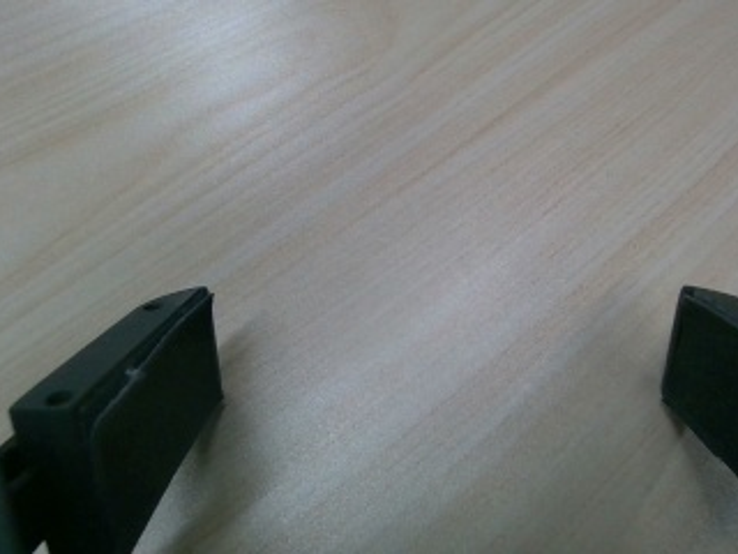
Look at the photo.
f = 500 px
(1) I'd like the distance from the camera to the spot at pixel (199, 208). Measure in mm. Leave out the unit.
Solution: 126
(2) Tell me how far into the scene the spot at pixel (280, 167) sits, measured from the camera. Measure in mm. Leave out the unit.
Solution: 131
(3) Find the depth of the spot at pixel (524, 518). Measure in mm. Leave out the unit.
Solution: 95
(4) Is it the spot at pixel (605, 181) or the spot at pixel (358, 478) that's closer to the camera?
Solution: spot at pixel (358, 478)
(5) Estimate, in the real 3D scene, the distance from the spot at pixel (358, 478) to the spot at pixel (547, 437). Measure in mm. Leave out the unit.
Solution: 40
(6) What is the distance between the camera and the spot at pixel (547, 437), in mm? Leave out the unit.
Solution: 101
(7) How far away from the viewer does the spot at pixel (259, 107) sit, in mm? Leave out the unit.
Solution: 140
